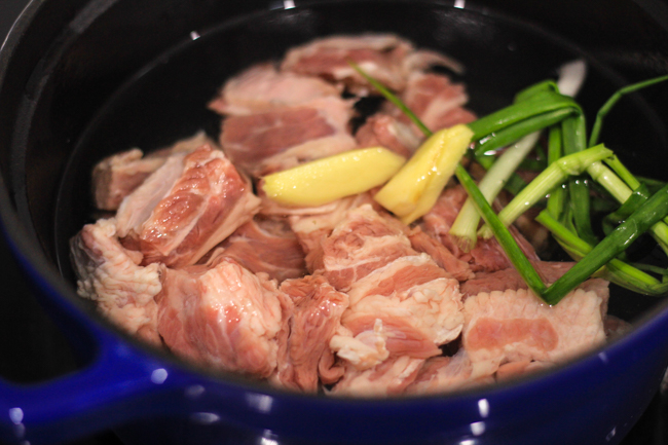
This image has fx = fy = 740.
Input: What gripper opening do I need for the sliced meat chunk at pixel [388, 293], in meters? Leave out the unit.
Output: 0.044
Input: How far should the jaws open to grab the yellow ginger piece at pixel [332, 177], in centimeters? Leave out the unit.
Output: 1.6
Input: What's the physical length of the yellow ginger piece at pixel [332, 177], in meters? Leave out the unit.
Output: 0.055
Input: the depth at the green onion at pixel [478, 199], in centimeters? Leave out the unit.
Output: 27.2
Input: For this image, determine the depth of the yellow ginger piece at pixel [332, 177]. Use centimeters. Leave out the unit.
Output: 28.4
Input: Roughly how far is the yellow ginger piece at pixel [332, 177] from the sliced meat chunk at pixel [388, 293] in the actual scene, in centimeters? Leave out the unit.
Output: 5.7
